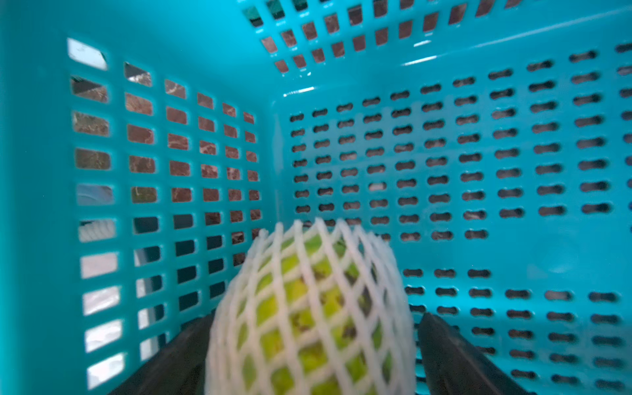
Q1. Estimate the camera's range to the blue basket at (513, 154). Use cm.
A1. 10.6 centimetres.

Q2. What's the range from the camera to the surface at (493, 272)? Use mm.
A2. 107 millimetres.

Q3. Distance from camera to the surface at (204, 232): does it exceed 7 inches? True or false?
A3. False.

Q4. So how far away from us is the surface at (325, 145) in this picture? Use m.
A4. 0.136 metres.

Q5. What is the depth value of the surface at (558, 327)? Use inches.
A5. 3.9 inches.

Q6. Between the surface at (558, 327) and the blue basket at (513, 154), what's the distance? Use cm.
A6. 7.6 centimetres.

